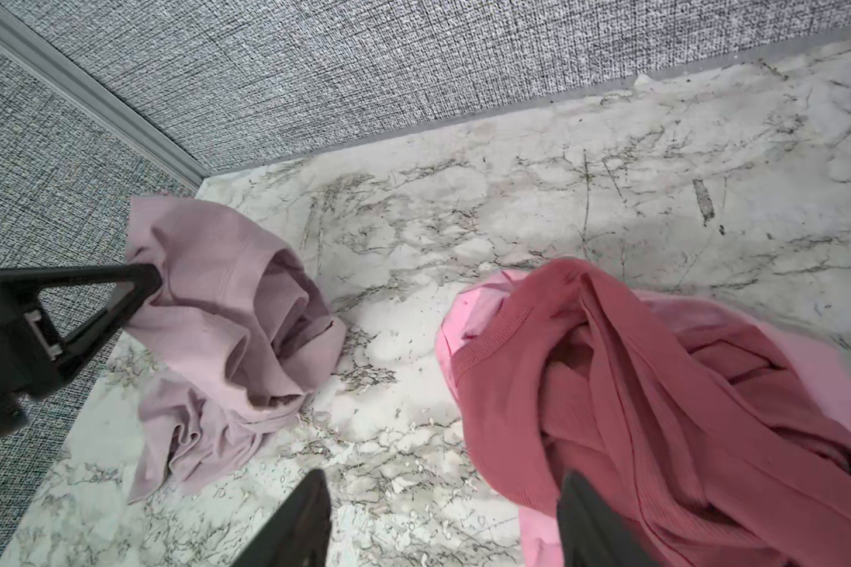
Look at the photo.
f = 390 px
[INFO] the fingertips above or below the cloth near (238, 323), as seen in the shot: Below
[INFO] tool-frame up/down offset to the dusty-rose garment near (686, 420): 5.3 cm down
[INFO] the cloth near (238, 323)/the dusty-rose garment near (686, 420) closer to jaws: The dusty-rose garment
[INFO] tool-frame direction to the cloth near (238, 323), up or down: Down
